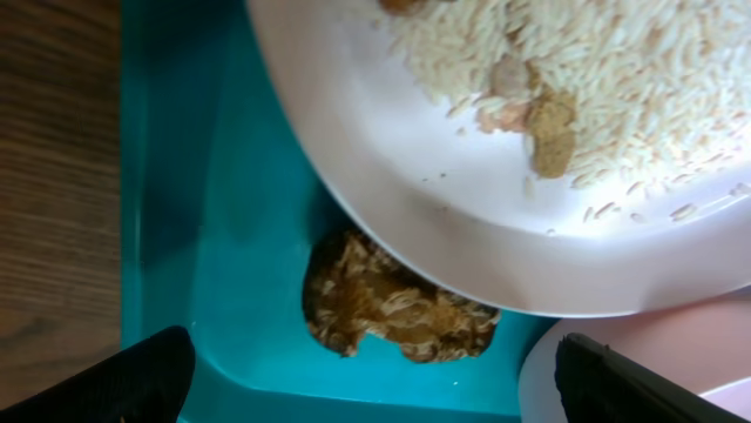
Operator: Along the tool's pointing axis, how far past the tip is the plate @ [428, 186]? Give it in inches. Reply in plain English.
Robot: 0.9 in forward.
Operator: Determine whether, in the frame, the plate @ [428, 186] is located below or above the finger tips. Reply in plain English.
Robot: The plate @ [428, 186] appears above the finger tips in the frame.
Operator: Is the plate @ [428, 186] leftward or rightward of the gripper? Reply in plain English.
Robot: Looks like right.
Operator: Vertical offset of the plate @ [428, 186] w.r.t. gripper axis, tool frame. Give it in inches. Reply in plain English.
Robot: Shift 1.3 in up to line up.
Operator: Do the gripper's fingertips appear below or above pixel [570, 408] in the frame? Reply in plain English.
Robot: In the frame, the gripper's fingertips are above pixel [570, 408].
